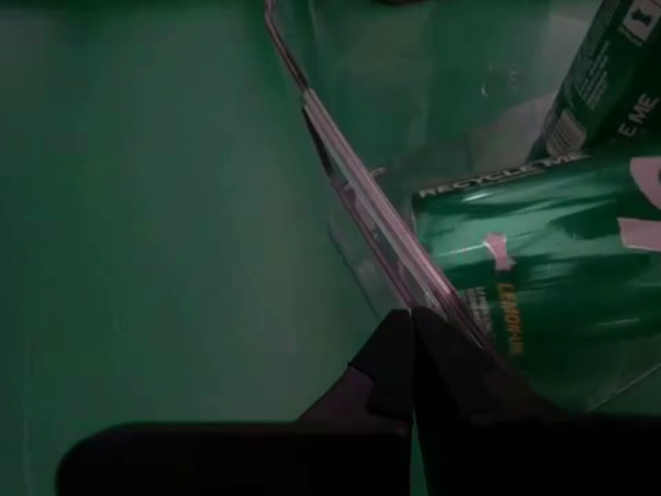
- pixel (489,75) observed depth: 25.4 centimeters.
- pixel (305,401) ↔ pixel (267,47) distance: 21.1 centimeters.
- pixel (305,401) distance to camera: 17.2 centimeters.
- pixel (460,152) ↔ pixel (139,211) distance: 16.2 centimeters.
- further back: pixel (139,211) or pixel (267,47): Pixel (267,47).
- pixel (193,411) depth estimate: 17.2 centimeters.
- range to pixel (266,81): 26.1 centimeters.
